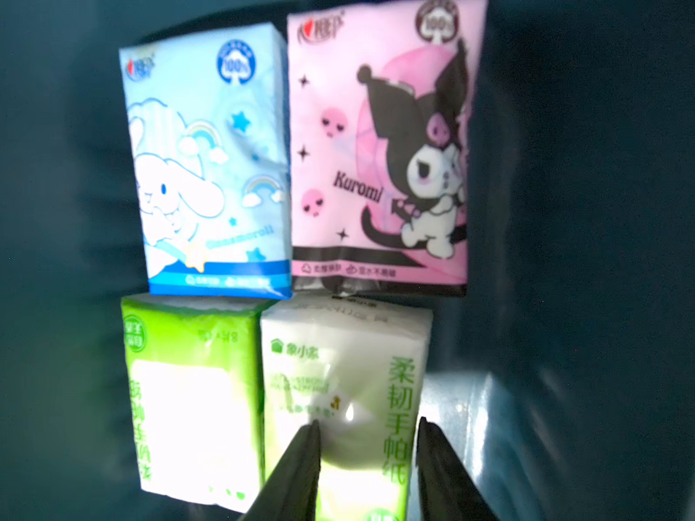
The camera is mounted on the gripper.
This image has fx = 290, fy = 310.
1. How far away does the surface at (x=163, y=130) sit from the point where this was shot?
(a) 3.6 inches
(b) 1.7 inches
a
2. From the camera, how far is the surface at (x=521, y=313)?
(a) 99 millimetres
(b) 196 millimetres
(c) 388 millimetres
a
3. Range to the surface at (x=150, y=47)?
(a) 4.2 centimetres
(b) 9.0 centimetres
b
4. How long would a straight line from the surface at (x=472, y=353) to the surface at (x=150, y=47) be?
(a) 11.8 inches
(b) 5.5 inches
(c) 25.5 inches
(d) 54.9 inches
b
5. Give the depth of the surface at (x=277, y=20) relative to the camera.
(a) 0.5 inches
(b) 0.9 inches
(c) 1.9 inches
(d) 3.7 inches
d
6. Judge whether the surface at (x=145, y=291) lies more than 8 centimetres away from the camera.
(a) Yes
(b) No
a
